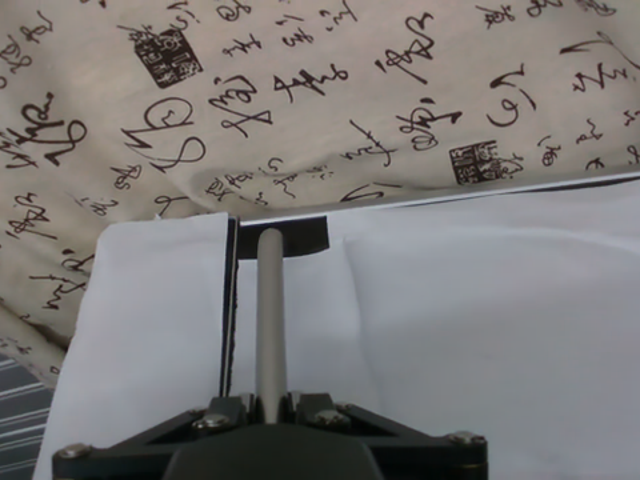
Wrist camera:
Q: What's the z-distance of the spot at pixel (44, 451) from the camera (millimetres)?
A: 274mm
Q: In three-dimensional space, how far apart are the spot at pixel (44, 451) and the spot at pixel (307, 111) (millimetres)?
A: 232mm
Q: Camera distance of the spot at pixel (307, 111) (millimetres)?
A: 366mm
